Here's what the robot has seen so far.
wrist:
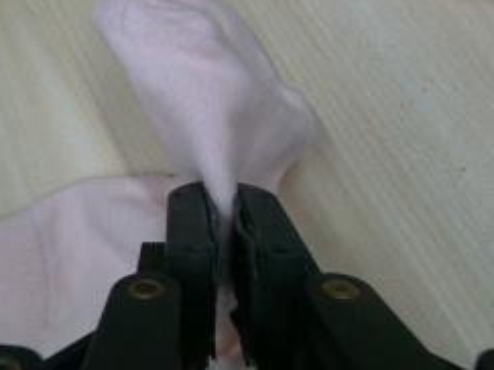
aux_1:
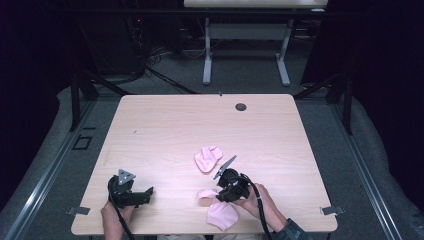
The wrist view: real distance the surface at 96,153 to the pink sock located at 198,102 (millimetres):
53
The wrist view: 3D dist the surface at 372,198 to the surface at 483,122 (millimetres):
37
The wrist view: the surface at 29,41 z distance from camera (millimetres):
147
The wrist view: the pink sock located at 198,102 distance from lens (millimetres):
104
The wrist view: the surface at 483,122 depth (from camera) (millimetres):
138
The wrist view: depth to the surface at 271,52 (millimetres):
143
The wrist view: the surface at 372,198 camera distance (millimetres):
136
